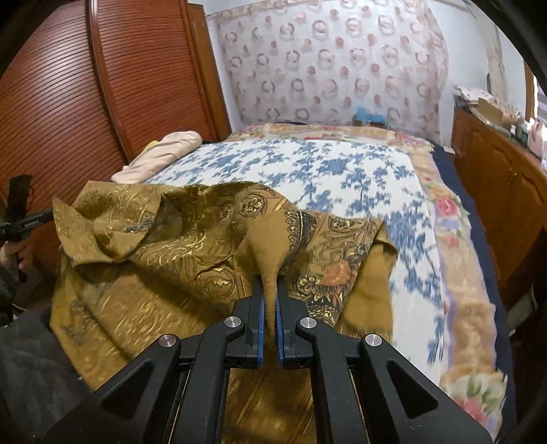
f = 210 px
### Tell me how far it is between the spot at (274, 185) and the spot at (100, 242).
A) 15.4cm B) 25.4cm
B

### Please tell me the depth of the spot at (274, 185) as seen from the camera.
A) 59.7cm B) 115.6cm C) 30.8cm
C

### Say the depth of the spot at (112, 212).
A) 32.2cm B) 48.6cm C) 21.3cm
C

